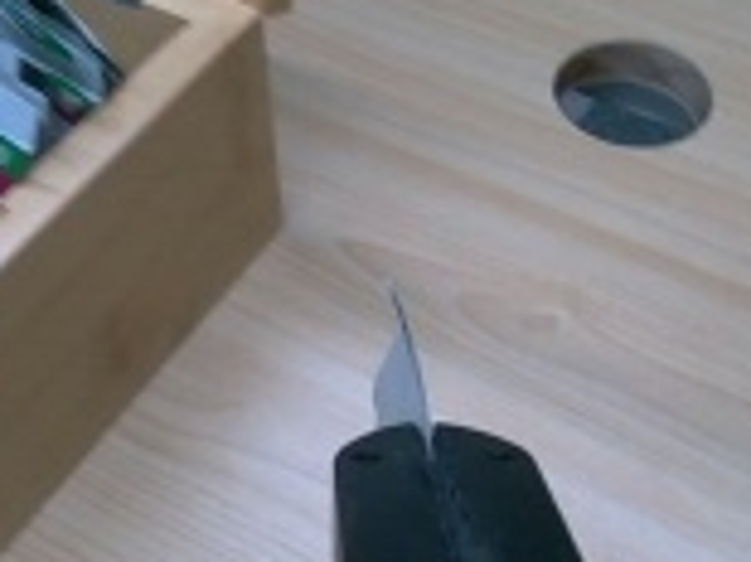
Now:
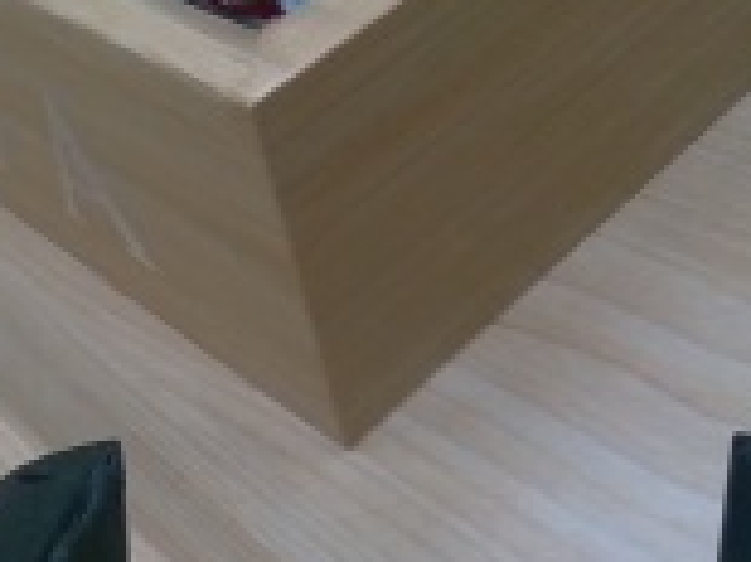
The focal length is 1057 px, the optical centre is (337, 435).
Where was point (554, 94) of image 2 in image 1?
out of view
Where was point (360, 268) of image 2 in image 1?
out of view
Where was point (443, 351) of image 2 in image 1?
out of view
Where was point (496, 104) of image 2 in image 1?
out of view
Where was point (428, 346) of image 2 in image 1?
out of view
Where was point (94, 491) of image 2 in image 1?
on the gripper
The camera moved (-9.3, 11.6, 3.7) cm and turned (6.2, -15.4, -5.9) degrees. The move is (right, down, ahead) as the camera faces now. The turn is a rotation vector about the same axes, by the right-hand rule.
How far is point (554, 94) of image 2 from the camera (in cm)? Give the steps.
In image 1: out of view, so can't triangulate
Estimated depth ≈ 18.5 cm
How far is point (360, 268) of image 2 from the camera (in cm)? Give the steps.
In image 1: out of view, so can't triangulate
Estimated depth ≈ 17.1 cm
